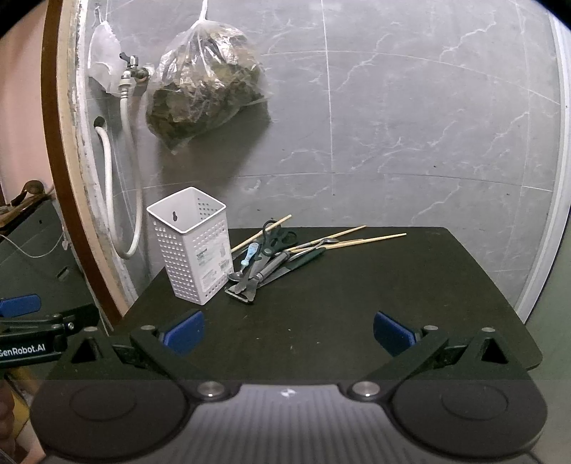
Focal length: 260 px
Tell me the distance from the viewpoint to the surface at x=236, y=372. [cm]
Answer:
30.1 centimeters
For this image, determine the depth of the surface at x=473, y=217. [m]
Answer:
0.602 meters
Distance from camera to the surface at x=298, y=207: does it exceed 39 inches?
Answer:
nope
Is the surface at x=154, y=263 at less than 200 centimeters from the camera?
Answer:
yep
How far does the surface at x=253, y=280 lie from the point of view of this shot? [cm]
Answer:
46.2 centimeters
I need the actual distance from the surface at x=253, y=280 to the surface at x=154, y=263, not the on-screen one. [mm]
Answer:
498 millimeters
